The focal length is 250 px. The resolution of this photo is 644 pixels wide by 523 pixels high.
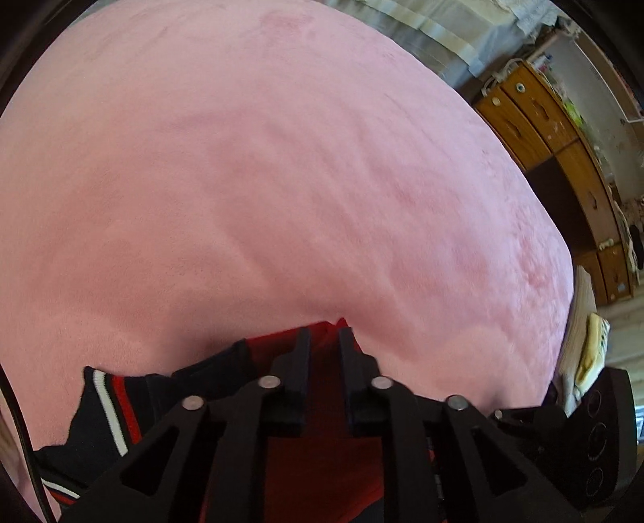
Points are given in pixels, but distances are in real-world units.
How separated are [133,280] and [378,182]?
0.567 feet

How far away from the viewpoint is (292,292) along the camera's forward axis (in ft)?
0.45

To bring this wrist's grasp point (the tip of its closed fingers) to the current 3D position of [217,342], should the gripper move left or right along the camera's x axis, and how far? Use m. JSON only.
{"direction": "left", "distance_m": 0.053}

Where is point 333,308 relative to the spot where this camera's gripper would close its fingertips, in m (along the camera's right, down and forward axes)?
(0.007, -0.014, 0.010)

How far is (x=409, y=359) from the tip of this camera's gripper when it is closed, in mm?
65

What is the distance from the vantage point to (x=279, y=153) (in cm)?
15.1

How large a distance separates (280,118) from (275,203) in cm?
7.6

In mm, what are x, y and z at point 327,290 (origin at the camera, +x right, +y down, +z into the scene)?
(4, 10, 142)

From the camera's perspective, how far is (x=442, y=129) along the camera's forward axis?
22.1 centimetres

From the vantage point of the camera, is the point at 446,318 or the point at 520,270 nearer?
the point at 446,318

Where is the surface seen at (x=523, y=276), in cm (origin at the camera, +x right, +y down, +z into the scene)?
(23.4, 0.5, 21.5)

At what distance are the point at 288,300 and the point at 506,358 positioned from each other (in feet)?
0.71

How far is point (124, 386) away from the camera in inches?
3.48

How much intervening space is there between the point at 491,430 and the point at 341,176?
0.16m

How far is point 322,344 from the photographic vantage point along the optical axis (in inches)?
5.05

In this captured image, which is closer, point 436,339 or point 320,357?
point 320,357

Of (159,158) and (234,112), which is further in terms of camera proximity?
(234,112)

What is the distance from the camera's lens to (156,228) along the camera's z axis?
11.7cm

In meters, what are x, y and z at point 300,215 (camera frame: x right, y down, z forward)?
(-0.012, -0.035, 0.146)

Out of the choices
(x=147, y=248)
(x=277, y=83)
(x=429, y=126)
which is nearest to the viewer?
(x=147, y=248)

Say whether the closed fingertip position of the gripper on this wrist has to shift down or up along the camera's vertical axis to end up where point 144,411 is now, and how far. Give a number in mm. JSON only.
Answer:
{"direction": "down", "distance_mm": 37}

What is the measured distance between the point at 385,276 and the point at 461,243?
87 mm

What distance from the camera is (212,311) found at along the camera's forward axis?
12.0 centimetres

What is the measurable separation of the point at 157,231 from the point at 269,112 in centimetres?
11.9

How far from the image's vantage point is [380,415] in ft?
0.22

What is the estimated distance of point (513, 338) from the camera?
0.19m

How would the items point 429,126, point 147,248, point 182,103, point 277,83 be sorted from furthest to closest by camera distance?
point 429,126 > point 277,83 > point 182,103 > point 147,248
